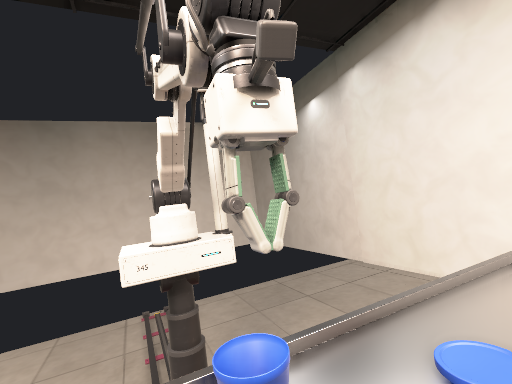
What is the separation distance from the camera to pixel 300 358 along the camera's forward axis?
32.2 cm

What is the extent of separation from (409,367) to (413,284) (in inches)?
122.45

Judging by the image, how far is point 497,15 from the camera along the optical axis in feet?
7.572

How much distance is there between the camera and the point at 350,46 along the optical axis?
3772 millimetres

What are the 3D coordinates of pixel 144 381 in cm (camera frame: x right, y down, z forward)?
(-73.7, 125.3, 178.0)

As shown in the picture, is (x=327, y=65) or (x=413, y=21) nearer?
(x=413, y=21)

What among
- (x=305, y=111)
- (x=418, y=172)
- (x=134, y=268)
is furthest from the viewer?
(x=305, y=111)

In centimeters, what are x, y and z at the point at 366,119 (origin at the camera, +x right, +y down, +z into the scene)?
(149.7, -98.2, 364.8)

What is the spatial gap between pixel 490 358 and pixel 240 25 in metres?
0.407

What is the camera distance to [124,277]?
2.731ft

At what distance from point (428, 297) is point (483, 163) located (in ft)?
9.166

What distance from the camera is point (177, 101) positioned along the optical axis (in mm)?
745

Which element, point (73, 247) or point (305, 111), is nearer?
point (305, 111)

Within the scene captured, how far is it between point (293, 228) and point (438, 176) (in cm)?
313.8

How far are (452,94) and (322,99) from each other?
6.690 feet

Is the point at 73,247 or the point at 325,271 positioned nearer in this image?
the point at 325,271

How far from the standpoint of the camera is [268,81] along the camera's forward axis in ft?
0.788

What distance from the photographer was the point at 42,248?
17.044 ft

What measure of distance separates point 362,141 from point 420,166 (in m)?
0.900

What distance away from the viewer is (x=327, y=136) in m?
4.422

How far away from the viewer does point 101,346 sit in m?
2.348

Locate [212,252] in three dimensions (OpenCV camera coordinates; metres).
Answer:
(-0.154, 0.214, 0.952)

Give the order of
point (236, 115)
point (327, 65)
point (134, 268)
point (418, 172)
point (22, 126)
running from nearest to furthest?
point (236, 115), point (134, 268), point (418, 172), point (327, 65), point (22, 126)
